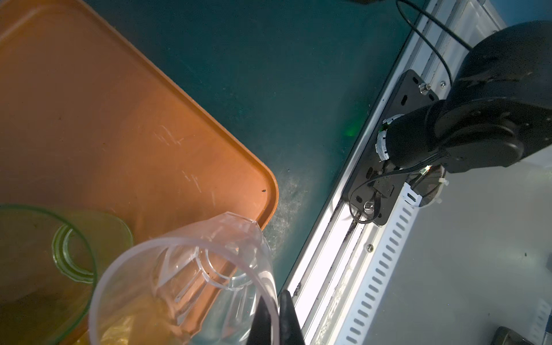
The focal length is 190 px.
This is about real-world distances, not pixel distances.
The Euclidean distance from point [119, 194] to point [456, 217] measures 43.9 centimeters.
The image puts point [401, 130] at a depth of 21.3 centimeters.
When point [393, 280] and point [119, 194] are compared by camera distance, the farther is point [393, 280].
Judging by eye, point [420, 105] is 26.7 centimeters from the camera.
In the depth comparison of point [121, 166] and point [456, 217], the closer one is point [121, 166].
